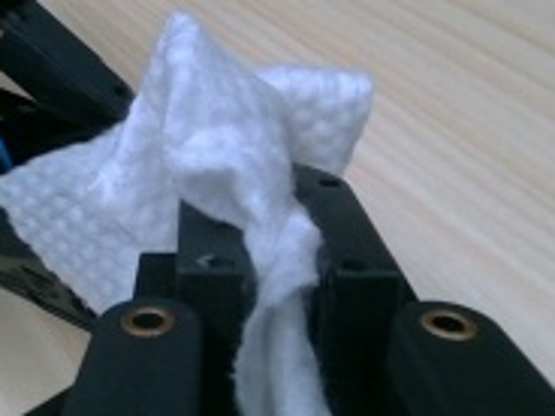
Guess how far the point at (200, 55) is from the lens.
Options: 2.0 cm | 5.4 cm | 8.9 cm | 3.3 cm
8.9 cm
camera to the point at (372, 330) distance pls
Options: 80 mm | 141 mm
80 mm
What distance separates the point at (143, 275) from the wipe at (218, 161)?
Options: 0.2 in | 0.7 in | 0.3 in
0.7 in
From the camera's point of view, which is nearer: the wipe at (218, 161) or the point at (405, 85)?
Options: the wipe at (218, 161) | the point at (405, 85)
the wipe at (218, 161)
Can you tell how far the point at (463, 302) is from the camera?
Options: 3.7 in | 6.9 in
6.9 in
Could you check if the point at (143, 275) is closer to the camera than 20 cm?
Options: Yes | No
Yes
